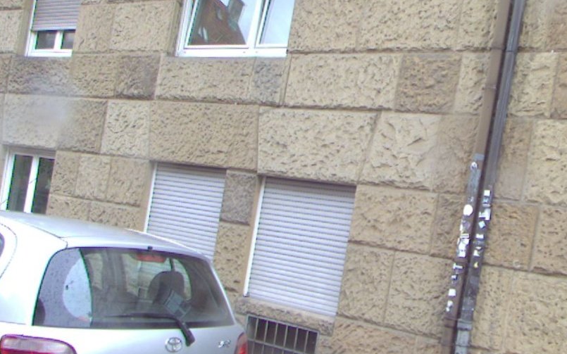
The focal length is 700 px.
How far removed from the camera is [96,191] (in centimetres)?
1009

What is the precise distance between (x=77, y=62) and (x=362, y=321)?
6068 mm

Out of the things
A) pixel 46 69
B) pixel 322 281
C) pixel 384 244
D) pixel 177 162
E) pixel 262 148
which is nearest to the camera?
pixel 384 244

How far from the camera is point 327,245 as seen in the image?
772 cm

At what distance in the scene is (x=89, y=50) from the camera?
1075 cm

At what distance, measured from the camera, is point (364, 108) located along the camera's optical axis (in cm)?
754

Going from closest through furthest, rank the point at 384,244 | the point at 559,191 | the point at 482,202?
1. the point at 559,191
2. the point at 482,202
3. the point at 384,244

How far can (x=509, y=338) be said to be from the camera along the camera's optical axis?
6.07m

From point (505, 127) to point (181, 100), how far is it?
4.50 meters

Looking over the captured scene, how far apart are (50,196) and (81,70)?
3109 mm

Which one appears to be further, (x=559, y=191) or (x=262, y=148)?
(x=262, y=148)

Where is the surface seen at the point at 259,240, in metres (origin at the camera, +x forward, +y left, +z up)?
(8.29, 0.26, -0.72)

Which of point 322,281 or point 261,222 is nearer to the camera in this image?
point 322,281

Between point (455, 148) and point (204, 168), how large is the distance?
347 centimetres

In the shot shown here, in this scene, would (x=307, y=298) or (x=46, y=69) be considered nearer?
(x=307, y=298)

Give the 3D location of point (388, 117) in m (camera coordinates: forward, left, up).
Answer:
(7.35, -1.11, 0.60)

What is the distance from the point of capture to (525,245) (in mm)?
6167

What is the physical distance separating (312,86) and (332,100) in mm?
330

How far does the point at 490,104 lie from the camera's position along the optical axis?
21.3 ft

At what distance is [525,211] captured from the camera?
621 cm

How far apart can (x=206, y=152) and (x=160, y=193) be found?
0.99 metres

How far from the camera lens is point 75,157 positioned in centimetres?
1051

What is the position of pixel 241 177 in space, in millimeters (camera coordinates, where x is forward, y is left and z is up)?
(8498, 475, -12)
